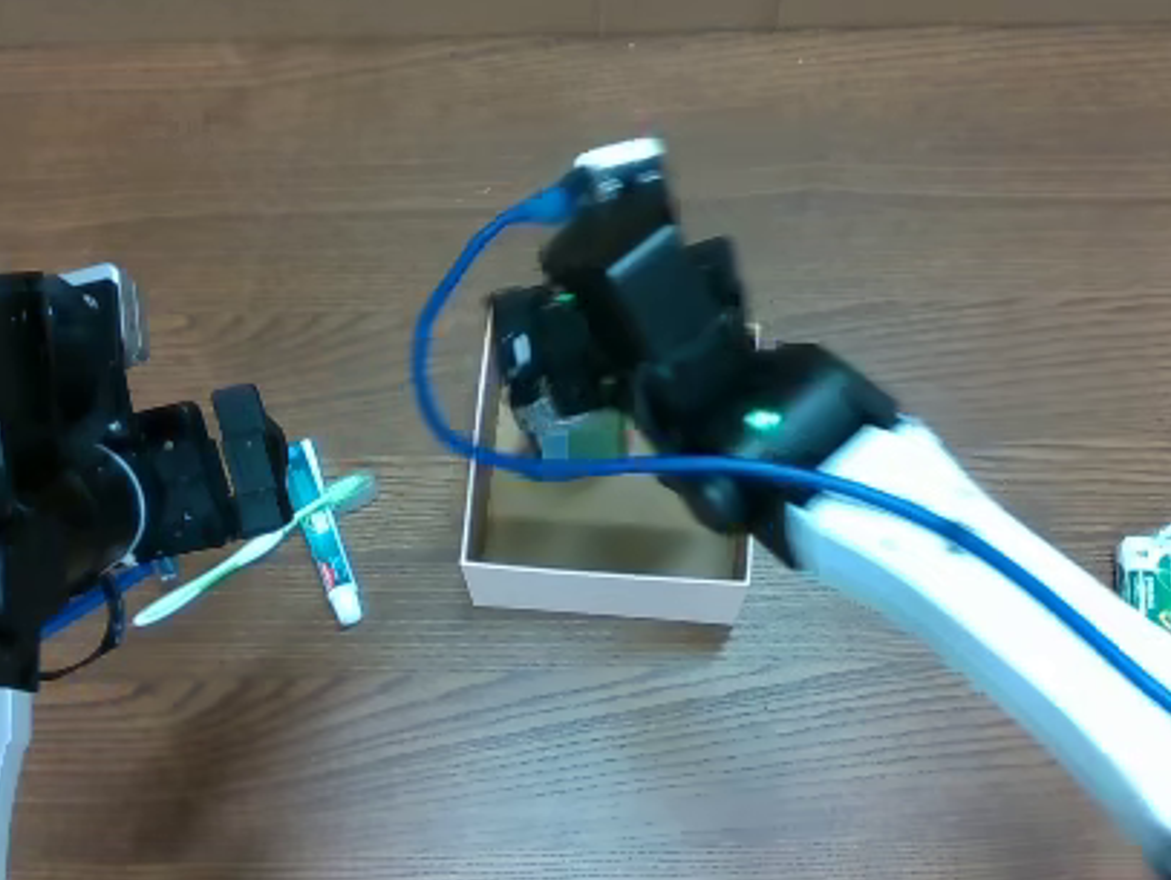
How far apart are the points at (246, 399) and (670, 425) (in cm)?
19.0
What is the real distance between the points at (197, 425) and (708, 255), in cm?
28.5
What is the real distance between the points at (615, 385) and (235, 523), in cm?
18.9
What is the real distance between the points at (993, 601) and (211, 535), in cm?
32.7
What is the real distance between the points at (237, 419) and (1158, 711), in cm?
39.5
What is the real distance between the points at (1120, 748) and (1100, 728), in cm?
0.9
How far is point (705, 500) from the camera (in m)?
0.538
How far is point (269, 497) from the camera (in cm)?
59.1
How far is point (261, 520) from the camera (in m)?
0.593
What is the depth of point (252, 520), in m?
0.594
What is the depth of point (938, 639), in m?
0.502
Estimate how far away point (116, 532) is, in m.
0.533
